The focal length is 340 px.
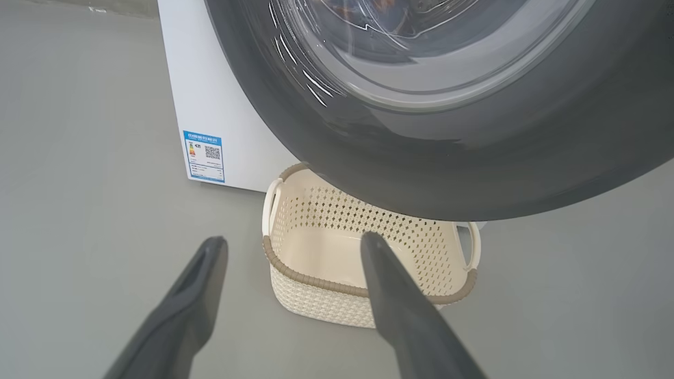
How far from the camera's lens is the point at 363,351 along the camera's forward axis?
47.1cm

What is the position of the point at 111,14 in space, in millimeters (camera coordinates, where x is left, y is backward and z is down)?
(810, -1112, -630)

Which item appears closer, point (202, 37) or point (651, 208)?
point (202, 37)

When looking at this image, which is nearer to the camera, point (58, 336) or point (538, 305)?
point (58, 336)

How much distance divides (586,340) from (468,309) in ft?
0.629

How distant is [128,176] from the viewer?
604mm

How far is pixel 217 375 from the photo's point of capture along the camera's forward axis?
40.8cm

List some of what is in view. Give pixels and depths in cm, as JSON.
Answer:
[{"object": "basket", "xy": [310, 281], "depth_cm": 38.7}]

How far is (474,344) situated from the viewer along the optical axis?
20.28 inches

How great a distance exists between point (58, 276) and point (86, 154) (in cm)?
27.8

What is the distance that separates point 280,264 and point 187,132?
0.288 metres

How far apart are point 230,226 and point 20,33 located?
1.027m

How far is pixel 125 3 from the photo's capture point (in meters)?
1.061

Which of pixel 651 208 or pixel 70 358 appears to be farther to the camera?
pixel 651 208

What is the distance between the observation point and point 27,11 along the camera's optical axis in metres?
1.021

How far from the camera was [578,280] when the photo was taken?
65.2 centimetres

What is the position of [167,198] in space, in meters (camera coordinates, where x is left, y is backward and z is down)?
(0.310, -0.588, 0.018)

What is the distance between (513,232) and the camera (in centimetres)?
71.1
